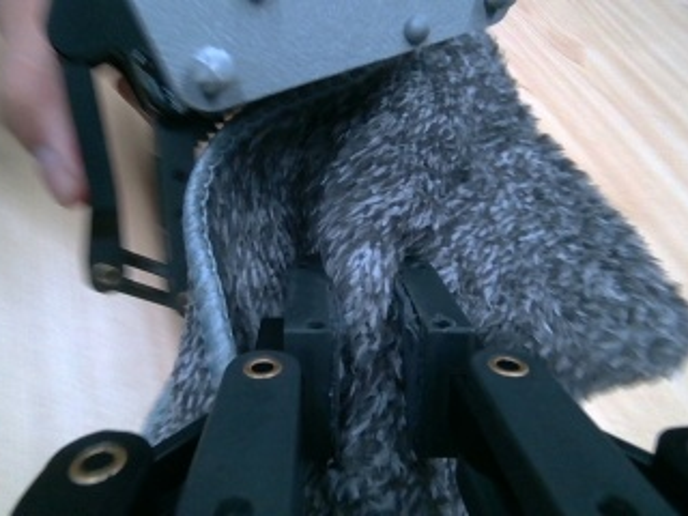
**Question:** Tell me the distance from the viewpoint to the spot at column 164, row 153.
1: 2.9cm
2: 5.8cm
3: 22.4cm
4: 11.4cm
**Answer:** 4

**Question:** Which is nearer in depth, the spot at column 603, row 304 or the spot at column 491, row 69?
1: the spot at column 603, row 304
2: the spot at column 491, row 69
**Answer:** 1

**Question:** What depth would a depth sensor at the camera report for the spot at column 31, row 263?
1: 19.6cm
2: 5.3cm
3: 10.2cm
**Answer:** 1

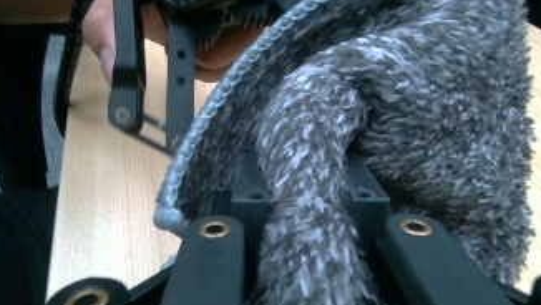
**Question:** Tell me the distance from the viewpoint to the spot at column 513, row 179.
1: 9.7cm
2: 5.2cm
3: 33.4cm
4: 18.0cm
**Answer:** 1

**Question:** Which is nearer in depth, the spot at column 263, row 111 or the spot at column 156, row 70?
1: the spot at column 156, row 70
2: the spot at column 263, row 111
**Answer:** 2

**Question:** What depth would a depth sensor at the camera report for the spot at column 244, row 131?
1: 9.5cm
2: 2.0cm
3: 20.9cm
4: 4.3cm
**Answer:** 1

